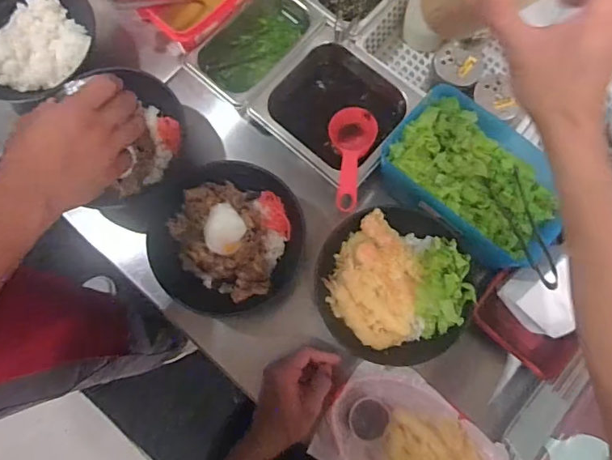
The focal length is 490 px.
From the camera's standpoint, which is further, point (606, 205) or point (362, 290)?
point (362, 290)

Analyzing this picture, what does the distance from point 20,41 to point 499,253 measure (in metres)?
0.671

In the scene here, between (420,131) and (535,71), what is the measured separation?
10.11 inches

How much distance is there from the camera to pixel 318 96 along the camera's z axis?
0.689 m

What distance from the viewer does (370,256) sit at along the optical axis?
567 mm

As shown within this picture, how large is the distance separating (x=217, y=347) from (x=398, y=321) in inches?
9.26

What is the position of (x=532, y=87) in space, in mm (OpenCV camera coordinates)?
(157, -99, 337)

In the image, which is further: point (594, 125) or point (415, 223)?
point (415, 223)

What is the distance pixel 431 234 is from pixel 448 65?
0.218 metres

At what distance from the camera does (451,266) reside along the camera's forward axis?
568mm

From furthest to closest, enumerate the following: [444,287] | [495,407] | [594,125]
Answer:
[495,407] > [444,287] > [594,125]

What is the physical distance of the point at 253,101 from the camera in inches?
24.87

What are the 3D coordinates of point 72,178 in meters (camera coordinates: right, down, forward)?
(-0.209, -0.046, 0.441)

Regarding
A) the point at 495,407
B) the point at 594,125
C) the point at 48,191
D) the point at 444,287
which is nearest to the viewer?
the point at 594,125

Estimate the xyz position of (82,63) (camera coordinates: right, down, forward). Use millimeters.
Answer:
(-292, -217, 645)

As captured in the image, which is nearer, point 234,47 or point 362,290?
point 362,290

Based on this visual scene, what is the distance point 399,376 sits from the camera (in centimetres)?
57.4

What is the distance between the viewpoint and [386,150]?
585 mm

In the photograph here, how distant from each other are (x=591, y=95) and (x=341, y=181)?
0.990ft

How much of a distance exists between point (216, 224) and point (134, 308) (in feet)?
1.444

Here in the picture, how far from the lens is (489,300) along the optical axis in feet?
2.093

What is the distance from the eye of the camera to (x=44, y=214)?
0.425 m

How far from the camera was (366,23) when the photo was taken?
2.131 ft
